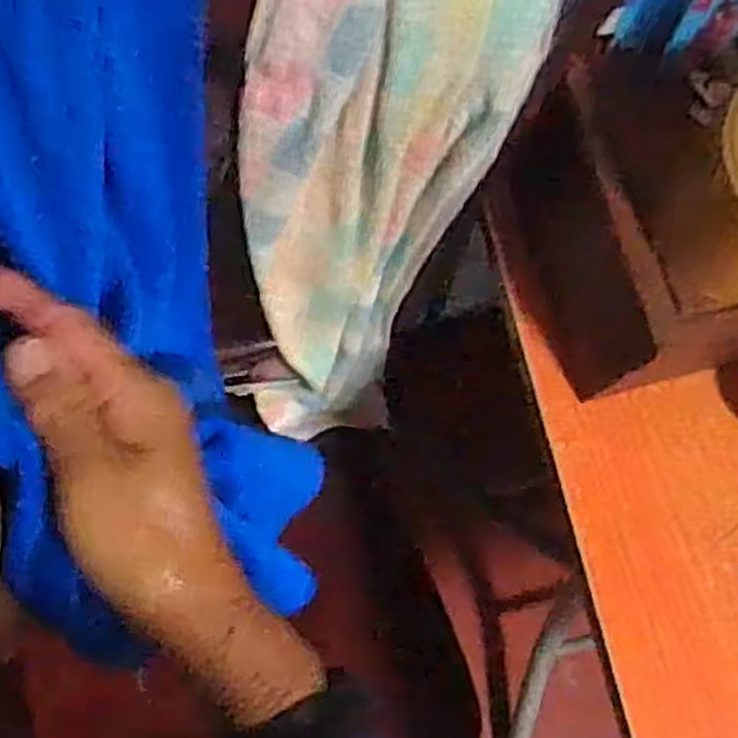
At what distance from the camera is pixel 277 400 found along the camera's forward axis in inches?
32.26

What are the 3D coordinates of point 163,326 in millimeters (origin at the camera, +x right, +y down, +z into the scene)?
(-101, -18, 420)

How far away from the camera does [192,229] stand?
17.32 inches

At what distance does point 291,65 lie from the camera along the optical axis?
0.451 m

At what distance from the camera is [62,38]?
0.365 meters

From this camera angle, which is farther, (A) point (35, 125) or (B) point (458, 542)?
(B) point (458, 542)

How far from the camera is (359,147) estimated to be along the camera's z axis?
0.516 metres

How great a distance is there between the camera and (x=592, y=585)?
0.568 meters

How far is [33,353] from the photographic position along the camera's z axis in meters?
0.294

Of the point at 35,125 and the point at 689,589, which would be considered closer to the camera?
the point at 35,125

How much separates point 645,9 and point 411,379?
2.420 feet

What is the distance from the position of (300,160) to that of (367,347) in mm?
264

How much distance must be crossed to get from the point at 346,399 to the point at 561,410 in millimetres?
264

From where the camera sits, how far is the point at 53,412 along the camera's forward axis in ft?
0.942

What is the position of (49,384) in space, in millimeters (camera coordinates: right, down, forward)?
(-111, 6, 290)

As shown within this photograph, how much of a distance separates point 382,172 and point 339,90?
0.069 m

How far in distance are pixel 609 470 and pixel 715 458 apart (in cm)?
7.1

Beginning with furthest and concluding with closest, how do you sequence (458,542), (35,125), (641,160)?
(458,542)
(641,160)
(35,125)

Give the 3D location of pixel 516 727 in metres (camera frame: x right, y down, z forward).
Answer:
(0.201, 0.491, 1.131)

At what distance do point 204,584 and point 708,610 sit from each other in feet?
1.364

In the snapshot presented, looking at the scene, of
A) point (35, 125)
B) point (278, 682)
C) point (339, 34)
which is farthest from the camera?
point (339, 34)

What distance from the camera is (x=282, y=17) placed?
425mm

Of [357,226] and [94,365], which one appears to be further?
[357,226]
